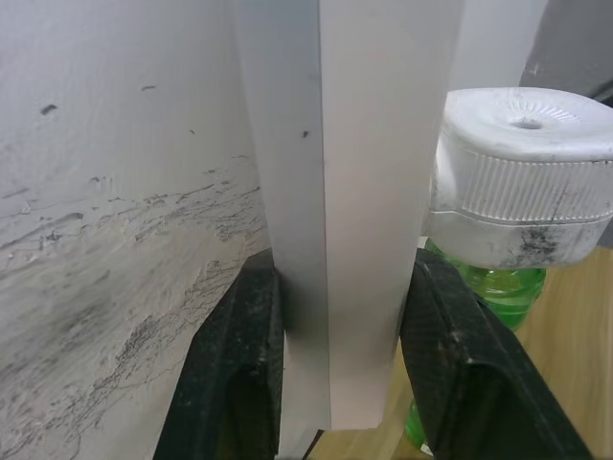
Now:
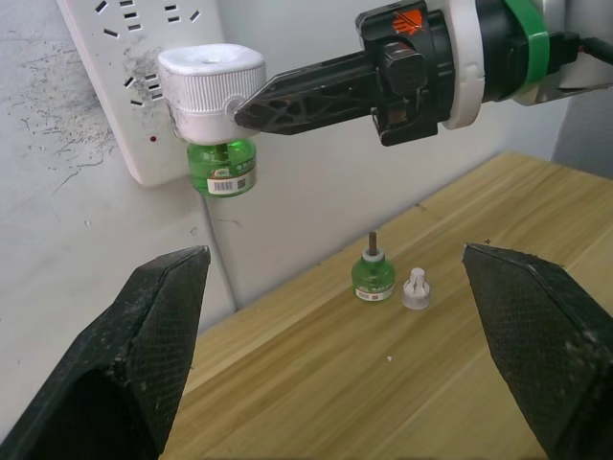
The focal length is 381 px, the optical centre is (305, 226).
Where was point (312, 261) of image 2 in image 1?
hidden
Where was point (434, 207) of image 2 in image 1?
hidden
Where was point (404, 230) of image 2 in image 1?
hidden
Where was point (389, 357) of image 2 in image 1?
out of view
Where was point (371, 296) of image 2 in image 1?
hidden
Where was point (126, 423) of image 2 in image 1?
on the gripper
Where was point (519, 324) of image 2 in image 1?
on the gripper
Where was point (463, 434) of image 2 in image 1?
out of view
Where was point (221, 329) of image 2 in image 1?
out of view
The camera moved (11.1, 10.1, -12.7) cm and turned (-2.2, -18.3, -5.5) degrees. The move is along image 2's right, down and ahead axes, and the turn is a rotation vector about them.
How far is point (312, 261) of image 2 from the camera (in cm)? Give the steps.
In image 1: hidden, so can't triangulate
Estimated depth ≈ 48.9 cm
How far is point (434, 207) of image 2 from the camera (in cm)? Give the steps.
In image 1: hidden, so can't triangulate
Estimated depth ≈ 51.2 cm
